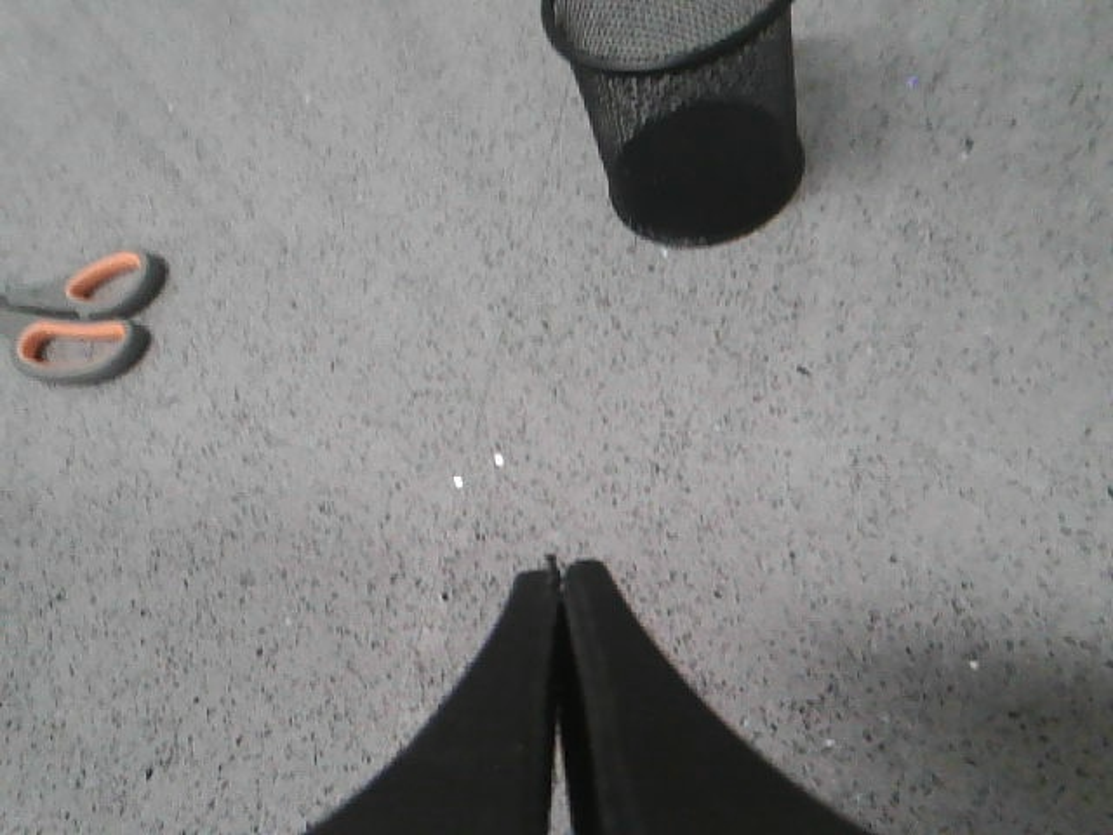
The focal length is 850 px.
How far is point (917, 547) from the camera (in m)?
0.268
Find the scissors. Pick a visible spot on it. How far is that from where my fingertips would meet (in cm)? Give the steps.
Where the fingertips would meet: pixel (568, 630), depth: about 11.7 cm
Scissors: pixel (72, 312), depth: about 43.5 cm
Forward = object depth - fingertip depth = 43.5 - 11.7 = 31.8 cm
Right of the fingertips: about -24.9 cm
Down from the fingertips: about -7.6 cm
Straight-line distance = sqrt(forward^2 + right^2 + down^2) = sqrt(31.8^2 + (-24.9)^2 + (-7.6)^2) = 41.1 cm
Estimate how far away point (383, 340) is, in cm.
37.1
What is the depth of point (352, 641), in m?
0.304
